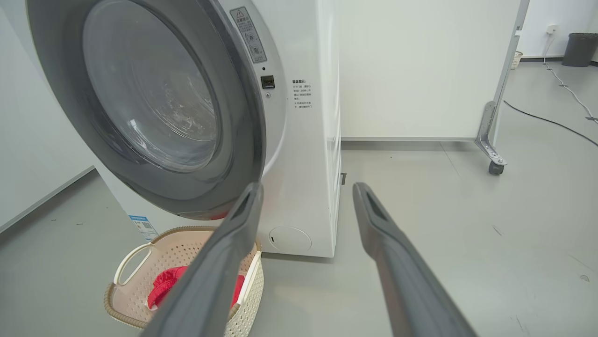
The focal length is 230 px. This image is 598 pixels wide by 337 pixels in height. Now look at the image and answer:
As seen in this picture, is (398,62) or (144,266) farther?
(398,62)

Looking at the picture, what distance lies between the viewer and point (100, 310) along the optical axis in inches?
21.23

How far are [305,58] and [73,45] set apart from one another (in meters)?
0.393

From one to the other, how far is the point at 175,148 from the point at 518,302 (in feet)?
2.604

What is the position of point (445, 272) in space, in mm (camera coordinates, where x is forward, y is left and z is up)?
(530, -353, -210)

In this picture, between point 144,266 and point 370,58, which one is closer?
point 144,266

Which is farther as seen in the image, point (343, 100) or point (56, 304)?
point (343, 100)

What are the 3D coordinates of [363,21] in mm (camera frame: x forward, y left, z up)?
(735, -218, 525)

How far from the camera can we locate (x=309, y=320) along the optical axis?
0.476 meters

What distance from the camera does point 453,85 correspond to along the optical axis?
792mm

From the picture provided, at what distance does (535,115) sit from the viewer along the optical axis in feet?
3.873

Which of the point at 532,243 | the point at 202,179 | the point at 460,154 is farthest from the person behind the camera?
the point at 460,154

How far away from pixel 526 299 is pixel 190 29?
2.546 feet

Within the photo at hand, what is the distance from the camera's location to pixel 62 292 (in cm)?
58.9

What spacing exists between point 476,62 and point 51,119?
5.271 ft

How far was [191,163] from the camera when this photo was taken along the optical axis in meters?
0.457

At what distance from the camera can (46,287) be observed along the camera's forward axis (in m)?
0.608

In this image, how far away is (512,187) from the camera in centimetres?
74.2

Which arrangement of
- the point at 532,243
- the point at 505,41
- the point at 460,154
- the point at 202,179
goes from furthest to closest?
the point at 460,154, the point at 505,41, the point at 532,243, the point at 202,179

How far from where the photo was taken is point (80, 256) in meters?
0.696

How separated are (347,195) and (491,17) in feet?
2.272

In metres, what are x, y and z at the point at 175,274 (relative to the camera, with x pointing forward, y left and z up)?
(0.470, 0.250, -0.188)

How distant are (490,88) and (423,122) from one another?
236mm
